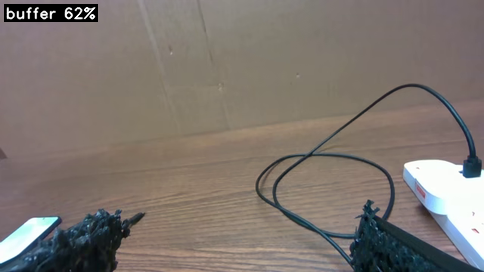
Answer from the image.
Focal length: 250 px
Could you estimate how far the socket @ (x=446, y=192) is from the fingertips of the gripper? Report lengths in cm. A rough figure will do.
27 centimeters
